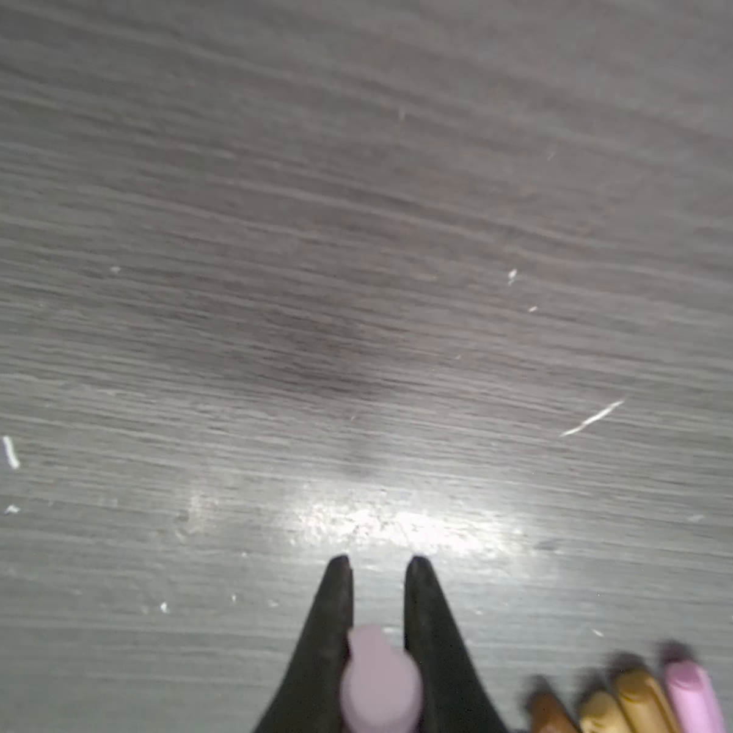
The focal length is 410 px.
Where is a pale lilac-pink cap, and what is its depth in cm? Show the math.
Position in the image: (381, 686)
Endpoints: (341, 678), (421, 678)
Span in the image = 421 − 341 = 80 px
Physical span ≈ 1.2 cm
Depth = focal length × physical span ÷ span in the image = 410 × 1.2 ÷ 80 = 6.2 cm
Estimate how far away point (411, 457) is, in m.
0.138
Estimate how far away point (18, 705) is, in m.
0.143
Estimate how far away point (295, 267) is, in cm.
12.2
